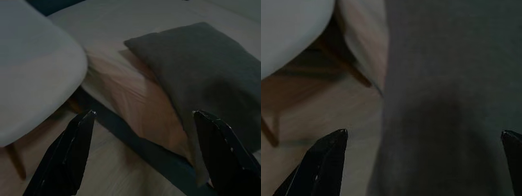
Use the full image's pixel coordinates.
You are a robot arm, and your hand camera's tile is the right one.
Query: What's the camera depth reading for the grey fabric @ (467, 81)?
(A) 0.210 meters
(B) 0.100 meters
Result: A
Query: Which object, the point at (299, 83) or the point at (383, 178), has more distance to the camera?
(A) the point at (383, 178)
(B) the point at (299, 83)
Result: B
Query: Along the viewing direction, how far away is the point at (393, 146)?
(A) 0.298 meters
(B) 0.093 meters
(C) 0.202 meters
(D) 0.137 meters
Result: C
